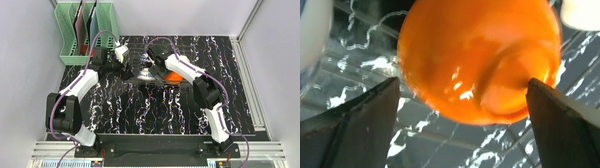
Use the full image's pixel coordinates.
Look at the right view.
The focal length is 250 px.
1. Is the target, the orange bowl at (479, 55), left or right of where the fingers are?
right
